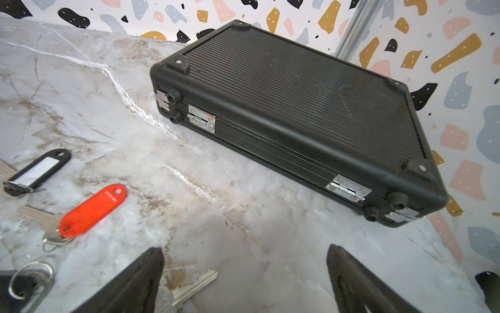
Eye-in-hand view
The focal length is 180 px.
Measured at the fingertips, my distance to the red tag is 0.138 m.
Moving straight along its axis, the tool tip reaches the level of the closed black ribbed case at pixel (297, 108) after 0.117 m.
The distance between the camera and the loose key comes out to 0.128 m.
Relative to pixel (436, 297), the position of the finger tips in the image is higher.
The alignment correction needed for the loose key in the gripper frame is 0.044 m to the left and 0.051 m down.
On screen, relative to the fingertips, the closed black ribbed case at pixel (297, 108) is higher.
